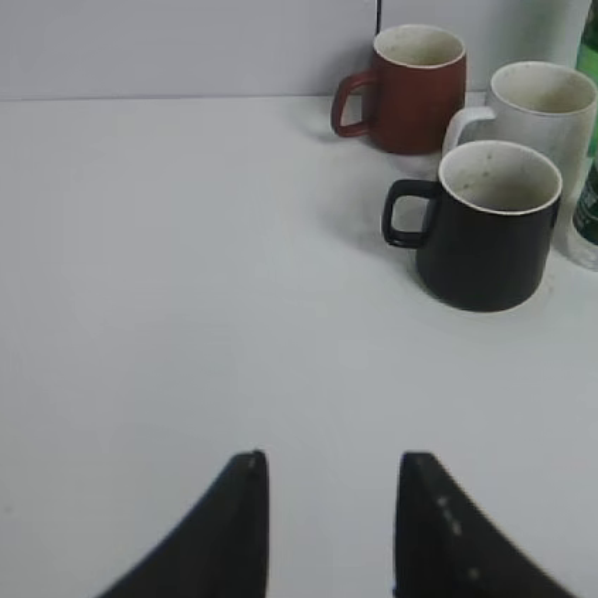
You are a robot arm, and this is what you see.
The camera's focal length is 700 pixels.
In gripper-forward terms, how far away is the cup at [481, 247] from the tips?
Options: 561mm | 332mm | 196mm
332mm
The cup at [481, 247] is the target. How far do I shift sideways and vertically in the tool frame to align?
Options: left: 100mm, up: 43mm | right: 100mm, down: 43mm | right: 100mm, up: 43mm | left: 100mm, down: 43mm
right: 100mm, down: 43mm
